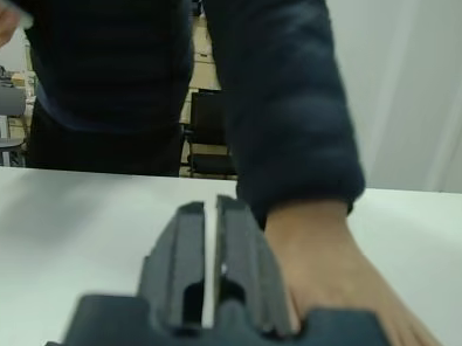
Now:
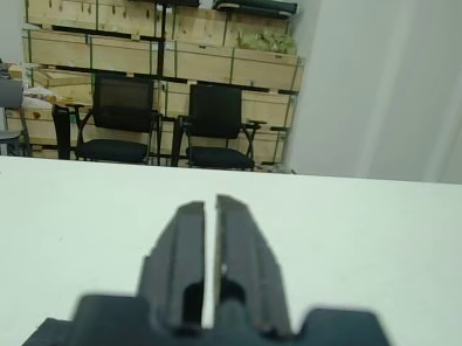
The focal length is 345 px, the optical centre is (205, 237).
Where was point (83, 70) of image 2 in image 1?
hidden
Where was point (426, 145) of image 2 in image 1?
[427, 152]
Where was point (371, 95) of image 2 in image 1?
[371, 102]
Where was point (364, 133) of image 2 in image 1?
[365, 141]
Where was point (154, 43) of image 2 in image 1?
hidden
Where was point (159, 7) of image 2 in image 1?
hidden
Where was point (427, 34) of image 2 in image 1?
[427, 42]
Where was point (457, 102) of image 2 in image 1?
[458, 109]
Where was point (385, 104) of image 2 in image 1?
[385, 112]
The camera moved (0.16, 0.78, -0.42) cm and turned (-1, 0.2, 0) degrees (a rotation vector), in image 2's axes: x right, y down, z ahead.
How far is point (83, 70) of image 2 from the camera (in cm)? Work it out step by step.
Match in image 1: hidden, so can't triangulate
Depth ≈ 272.6 cm
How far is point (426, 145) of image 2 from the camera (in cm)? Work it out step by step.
Match in image 1: (427, 152)
Lens distortion: small
Corrected for the turn = (427, 152) rotated by (1, -0.2, 0) degrees = (426, 146)
Parallax in y = 146 - 145 = 1 px, too small to triangulate
Depth ≈ 308.0 cm
